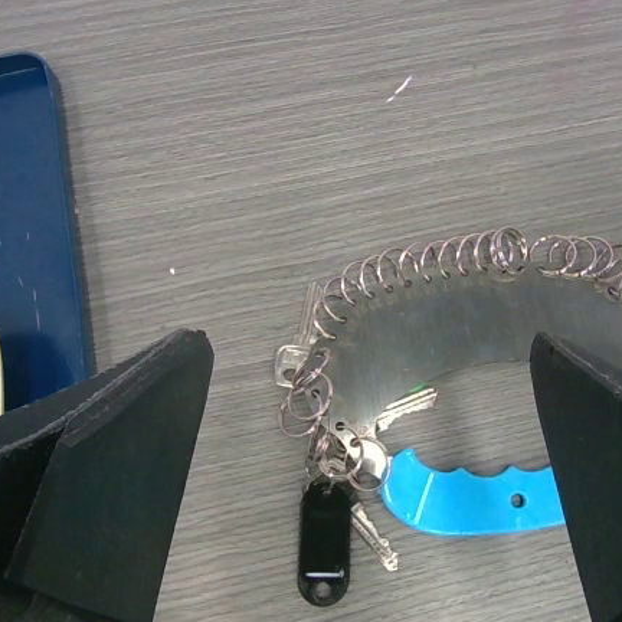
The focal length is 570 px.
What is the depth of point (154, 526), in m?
0.113
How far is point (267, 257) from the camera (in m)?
0.283
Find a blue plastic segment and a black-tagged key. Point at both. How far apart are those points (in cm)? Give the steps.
Blue plastic segment: pixel (444, 503), depth ≈ 23.9 cm
Black-tagged key: pixel (321, 524), depth ≈ 23.5 cm
Gap across the image ≈ 5.2 cm
Depth gap = 23.9 - 23.5 = 0.4 cm
Straight-line distance = √(gap across the image² + depth gap²) = √(5.2² + 0.4²) = 5.2 cm
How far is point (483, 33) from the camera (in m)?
0.335
